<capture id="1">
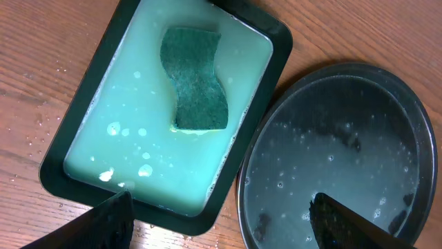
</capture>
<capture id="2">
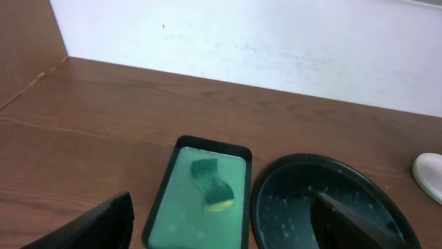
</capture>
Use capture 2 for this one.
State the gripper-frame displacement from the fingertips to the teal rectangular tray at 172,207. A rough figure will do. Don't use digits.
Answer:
Left: ten centimetres, down: twenty-eight centimetres, forward: twenty-seven centimetres.
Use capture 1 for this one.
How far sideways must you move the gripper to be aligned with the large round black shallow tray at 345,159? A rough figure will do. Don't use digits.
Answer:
Right: nineteen centimetres.
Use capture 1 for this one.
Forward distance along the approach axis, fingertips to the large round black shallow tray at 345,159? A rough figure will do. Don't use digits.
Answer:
Twenty-two centimetres.
